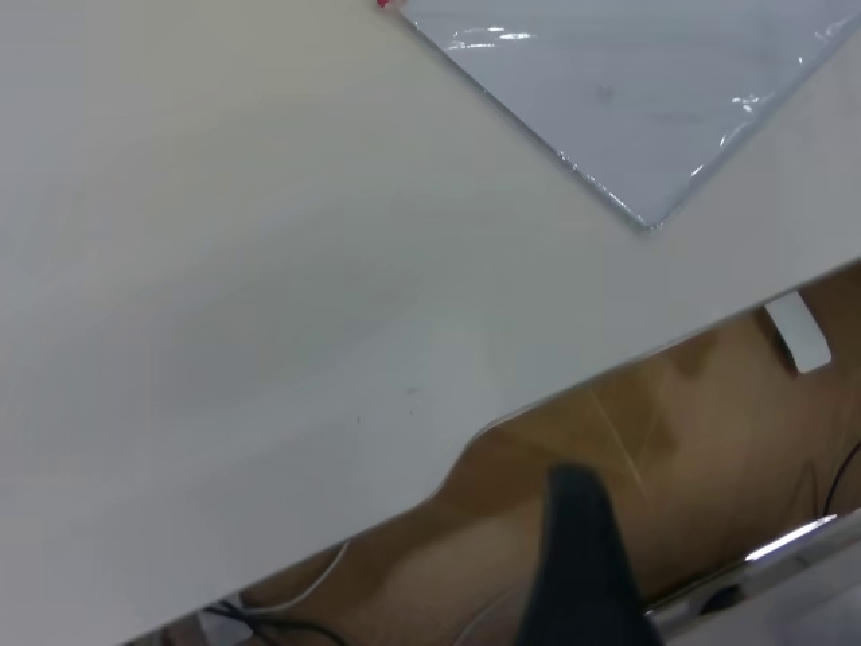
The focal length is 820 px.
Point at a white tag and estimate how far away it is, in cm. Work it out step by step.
Location: (799, 333)
Endpoints: (785, 340), (816, 323)
Apparent size = √((816 - 785)² + (340 - 323)²) = 35 px
True size ≈ 6.1 cm
Depth = focal length · true size / apparent size = 820 · 6.1 / 35 = 142.9 cm
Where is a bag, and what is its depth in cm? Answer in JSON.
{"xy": [632, 96], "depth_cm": 53.5}
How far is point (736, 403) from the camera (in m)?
1.397
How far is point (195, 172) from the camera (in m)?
0.508
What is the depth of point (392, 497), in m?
0.455
